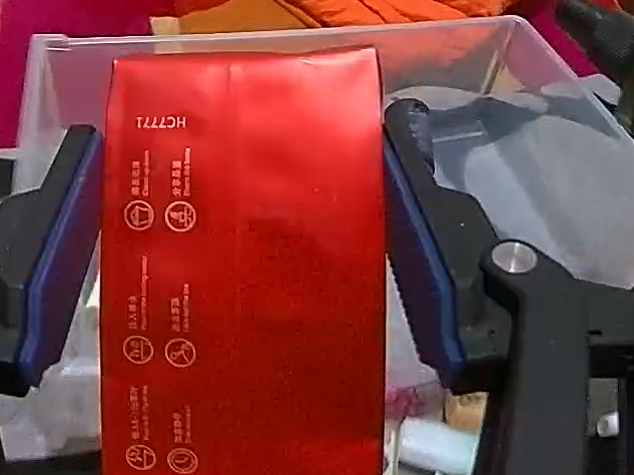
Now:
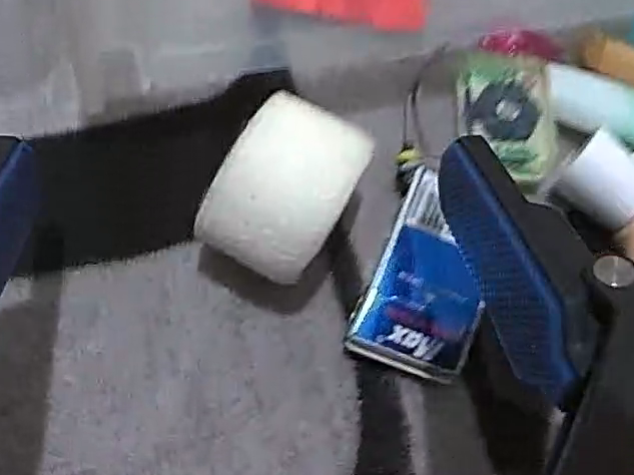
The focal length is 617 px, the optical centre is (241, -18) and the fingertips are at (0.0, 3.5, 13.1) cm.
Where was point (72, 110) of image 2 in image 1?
[40, 442]
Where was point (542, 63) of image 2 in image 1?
[397, 422]
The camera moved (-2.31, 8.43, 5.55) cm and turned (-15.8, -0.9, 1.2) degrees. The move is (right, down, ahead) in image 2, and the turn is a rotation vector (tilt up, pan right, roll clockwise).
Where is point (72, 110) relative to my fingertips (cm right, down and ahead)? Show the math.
In image 1: (40, 442)
Lens distortion: too large to triangulate
Depth ≈ 16.0 cm
Right of the camera ≈ -4.6 cm
Down from the camera ≈ 3.5 cm
Offset = (right, down, depth) − fingertips = (-4.6, 3.5, 16.0) − (0.0, 3.5, 13.1) = (-4.6, 0.0, 2.9) cm
Between the fingers? no
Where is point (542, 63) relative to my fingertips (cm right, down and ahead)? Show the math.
In image 1: (397, 422)
Lens distortion: too large to triangulate
Depth ≈ 16.4 cm
Right of the camera ≈ 8.8 cm
Down from the camera ≈ 2.4 cm
Offset = (right, down, depth) − fingertips = (8.8, 2.4, 16.4) − (0.0, 3.5, 13.1) = (8.8, -1.1, 3.3) cm
Between the fingers? no
